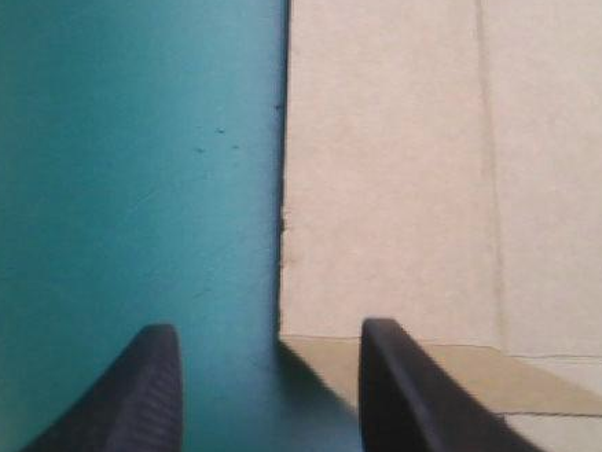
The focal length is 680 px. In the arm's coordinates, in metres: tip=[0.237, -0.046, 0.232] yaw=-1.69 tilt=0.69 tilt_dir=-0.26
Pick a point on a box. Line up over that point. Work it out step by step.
Box: pixel (488, 144)
Spot straight below the gripper: (226, 395)
Offset right in the image ≈ 0.120 m
Offset up in the image ≈ 0.106 m
Image right, in the arm's axes = (cos(yaw), sin(yaw)) = (cos(-1.69), sin(-1.69)) = (-0.119, -0.993)
Image up, in the arm's axes = (-sin(yaw), cos(yaw)) = (0.993, -0.119)
Move = offset right * image right + offset up * image up = 0.120 * (-0.119, -0.993) + 0.106 * (0.993, -0.119) = (0.091, -0.132) m
New position = tip + move = (0.237, -0.046) + (0.091, -0.132) = (0.328, -0.178) m
Distance to move = sqrt(0.091^2 + (-0.132)^2) = 0.160 m
Lined up before the move (within 0.02 m)? 0.160 >= 0.02, so no
